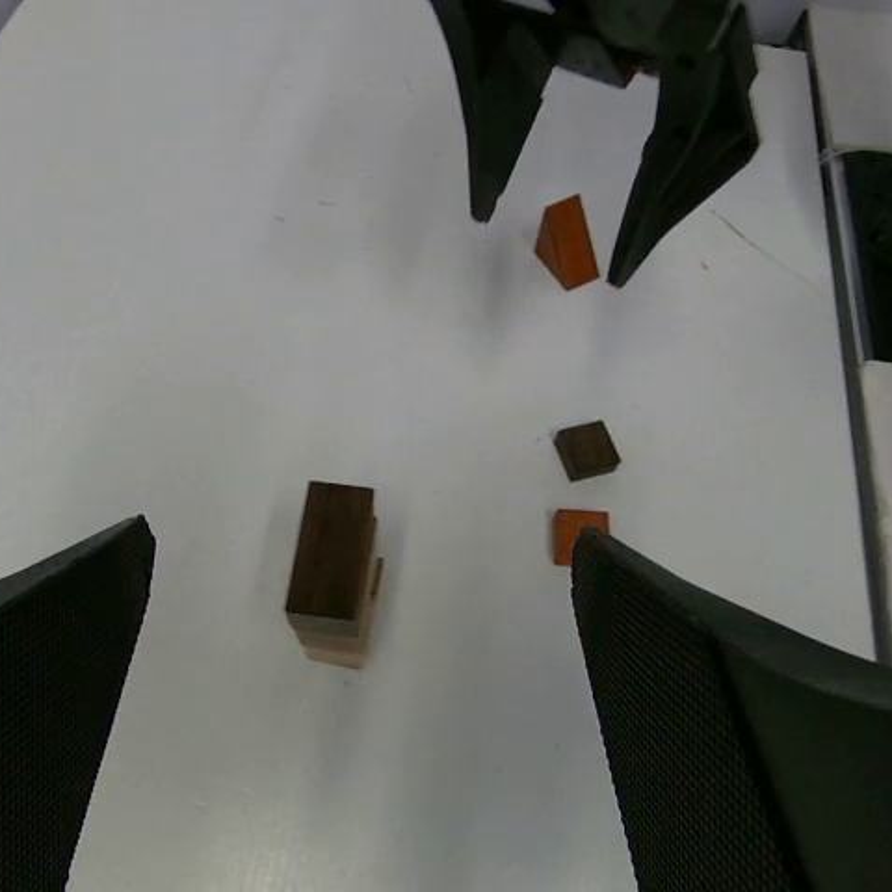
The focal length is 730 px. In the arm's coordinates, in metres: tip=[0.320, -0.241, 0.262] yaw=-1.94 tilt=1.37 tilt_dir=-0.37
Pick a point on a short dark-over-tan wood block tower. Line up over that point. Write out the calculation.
Short dark-over-tan wood block tower: pixel (337, 565)
Where the gripper would land: (376, 718)
Gap right in the picture ≈ -0.015 m
Gap up in the picture ≈ 0.045 m
Picture right, in the arm's axes = (cos(yaw), sin(yaw)) = (cos(-1.94), sin(-1.94)) = (-0.361, -0.933)
Picture up, in the arm's axes = (-sin(yaw), cos(yaw)) = (0.933, -0.361)
Move = gap right · picture right + gap up · picture up = -0.015 · (-0.361, -0.933) + 0.045 · (0.933, -0.361) = (0.047, -0.002) m
Goal = tip + move = (0.320, -0.241) + (0.047, -0.002) = (0.367, -0.243) m
Length of the move = √(0.047² + (-0.002)²) = 0.047 m
Lined up before moving (within 0.02 m)? 0.047 ≥ 0.02, so no
